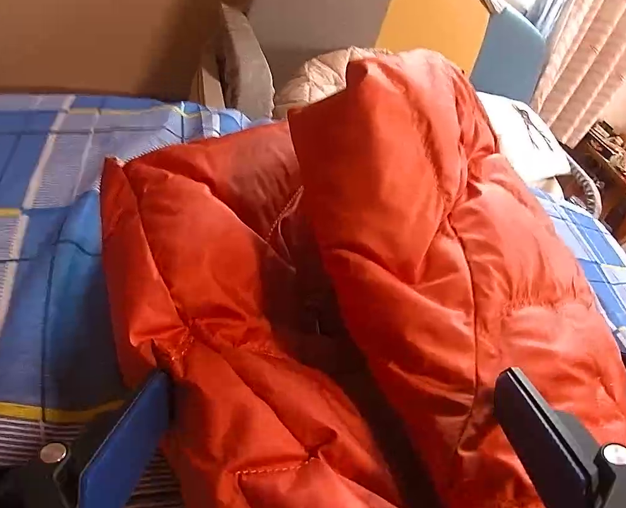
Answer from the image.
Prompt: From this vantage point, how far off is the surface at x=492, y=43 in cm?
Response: 106.6

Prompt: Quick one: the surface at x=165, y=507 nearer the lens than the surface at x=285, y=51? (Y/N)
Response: Y

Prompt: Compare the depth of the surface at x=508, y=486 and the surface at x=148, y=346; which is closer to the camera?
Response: surface at x=508, y=486

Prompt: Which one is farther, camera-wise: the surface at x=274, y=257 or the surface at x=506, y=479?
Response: surface at x=274, y=257

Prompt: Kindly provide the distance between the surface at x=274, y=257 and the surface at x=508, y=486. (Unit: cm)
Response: 11.1

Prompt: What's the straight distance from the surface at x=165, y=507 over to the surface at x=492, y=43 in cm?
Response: 140.4

